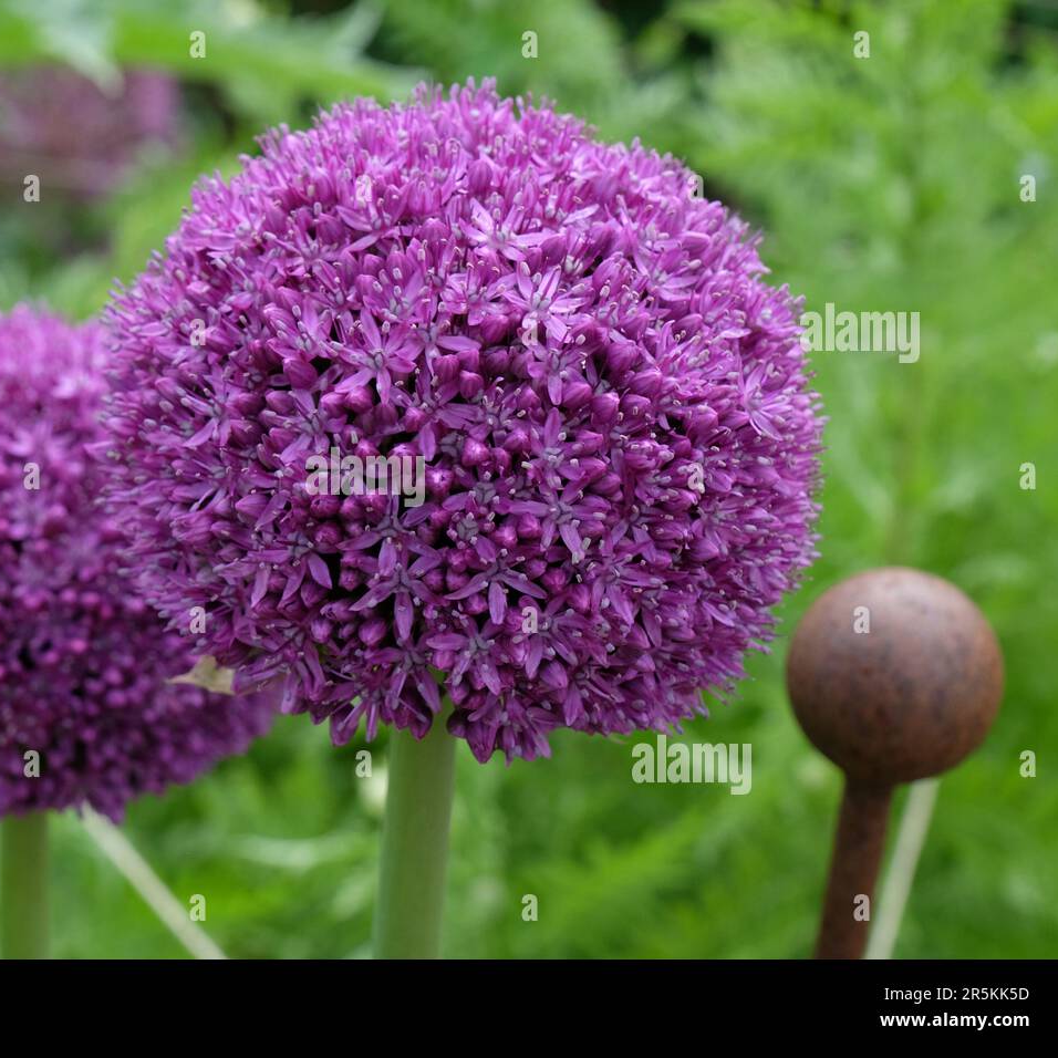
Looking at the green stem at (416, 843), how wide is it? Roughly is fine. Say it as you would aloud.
one centimetre
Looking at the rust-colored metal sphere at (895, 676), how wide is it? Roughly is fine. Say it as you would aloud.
four centimetres
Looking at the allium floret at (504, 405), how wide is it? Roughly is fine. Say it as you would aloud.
eleven centimetres
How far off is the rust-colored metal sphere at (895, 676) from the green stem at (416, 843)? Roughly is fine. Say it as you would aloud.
eight centimetres
